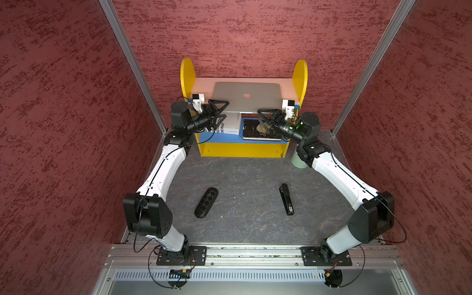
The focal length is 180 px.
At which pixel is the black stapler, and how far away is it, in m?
(285, 194), 0.898 m
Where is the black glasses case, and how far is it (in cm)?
(206, 203), 86.8 cm
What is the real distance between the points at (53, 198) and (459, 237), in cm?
124.4
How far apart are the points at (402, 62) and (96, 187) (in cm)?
134.3
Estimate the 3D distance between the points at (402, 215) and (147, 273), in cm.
107.4
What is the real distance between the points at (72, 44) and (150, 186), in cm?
56.0
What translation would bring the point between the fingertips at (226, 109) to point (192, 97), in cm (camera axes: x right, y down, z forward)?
-12.9, -4.1, -2.9
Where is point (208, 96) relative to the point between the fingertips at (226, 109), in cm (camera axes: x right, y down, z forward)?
-8.9, -7.7, 8.1
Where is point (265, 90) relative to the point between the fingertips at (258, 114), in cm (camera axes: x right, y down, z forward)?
4.0, -13.0, 11.1
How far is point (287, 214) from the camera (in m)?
0.868
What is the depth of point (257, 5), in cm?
71.8
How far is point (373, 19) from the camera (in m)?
0.767
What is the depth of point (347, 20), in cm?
76.5
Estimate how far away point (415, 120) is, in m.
0.694
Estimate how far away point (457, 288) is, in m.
0.559
